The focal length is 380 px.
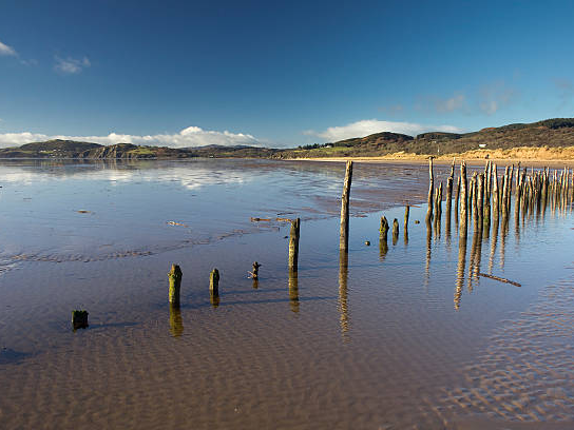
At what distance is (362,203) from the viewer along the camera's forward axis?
95.3ft

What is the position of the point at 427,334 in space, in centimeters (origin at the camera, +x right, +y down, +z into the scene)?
(306, 260, 813)

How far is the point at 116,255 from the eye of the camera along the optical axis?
14.7 meters

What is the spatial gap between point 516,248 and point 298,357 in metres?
12.3

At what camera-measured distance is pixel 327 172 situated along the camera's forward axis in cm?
7527

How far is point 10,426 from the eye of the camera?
5.62 metres

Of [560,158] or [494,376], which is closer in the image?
[494,376]

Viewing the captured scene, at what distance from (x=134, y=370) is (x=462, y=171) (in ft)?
51.3

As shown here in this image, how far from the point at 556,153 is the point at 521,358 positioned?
292 feet

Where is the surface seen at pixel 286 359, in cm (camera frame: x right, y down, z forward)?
(0, 278, 726)

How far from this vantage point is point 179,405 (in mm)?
6005

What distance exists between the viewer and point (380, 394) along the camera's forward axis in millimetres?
6142

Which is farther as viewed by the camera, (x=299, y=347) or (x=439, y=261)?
(x=439, y=261)

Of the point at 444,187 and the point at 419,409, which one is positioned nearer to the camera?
the point at 419,409

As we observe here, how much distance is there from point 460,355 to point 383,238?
903 cm

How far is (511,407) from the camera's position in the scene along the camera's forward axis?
5738 millimetres

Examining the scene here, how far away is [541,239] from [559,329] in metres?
10.2

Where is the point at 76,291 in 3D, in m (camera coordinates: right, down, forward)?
(-5.97, 2.17, 10.89)

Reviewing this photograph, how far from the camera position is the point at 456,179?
51756 mm

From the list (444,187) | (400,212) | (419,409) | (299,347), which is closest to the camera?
(419,409)

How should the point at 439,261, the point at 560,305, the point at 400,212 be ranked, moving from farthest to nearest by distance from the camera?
the point at 400,212
the point at 439,261
the point at 560,305

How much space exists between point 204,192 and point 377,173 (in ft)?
122

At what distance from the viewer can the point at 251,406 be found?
5.97 meters
